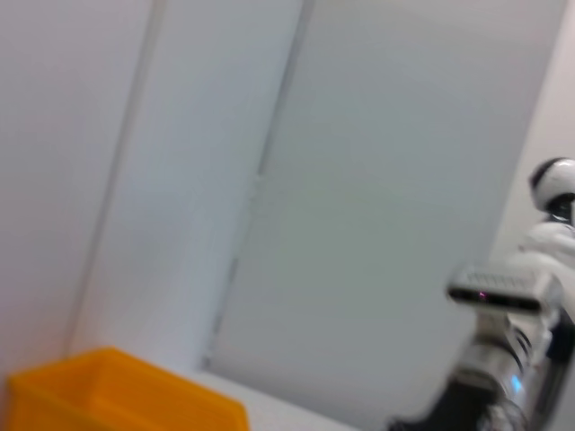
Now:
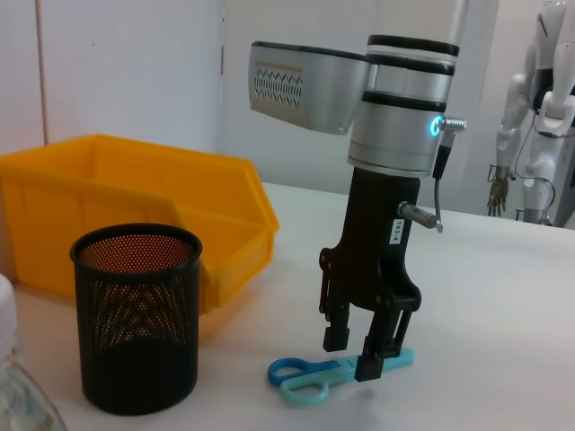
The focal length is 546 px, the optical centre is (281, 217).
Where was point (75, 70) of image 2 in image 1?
[112, 293]
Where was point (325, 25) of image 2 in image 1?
[332, 261]
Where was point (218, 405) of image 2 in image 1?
out of view
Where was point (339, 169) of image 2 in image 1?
[325, 390]
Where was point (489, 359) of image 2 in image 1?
out of view
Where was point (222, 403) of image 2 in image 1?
out of view
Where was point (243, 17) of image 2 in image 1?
[262, 238]
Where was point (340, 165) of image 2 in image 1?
[327, 386]
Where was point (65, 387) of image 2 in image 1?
out of view
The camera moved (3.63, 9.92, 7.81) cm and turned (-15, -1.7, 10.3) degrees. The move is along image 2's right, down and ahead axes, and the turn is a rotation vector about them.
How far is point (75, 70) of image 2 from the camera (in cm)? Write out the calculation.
Match in image 1: (112, 293)
Lens distortion: small
Without the rotation = (112, 293) rotated by (15, 1.7, -10.3) degrees = (134, 177)
Parallax in y = 177 - 70 = 107 px
Pixels from centre = 177 - 217 = -40 px
Depth = (focal length * move down - pixels from centre * move ahead) / parallax = (546 * 9.92 - (-40) * 7.81) / 107 = (5416.32 - (-312.4)) / 107 = 5728.72 / 107 = 53.5 cm
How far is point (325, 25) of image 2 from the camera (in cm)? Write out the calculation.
Match in image 1: (332, 261)
Lens distortion: small
Without the rotation = (332, 261) rotated by (15, 1.7, -10.3) degrees = (343, 106)
Parallax in y = 106 - 25 = 81 px
Pixels from centre = 106 - 217 = -111 px
Depth = (focal length * move down - pixels from centre * move ahead) / parallax = (546 * 9.92 - (-111) * 7.81) / 81 = (5416.32 - (-866.91)) / 81 = 6283.23 / 81 = 77.6 cm
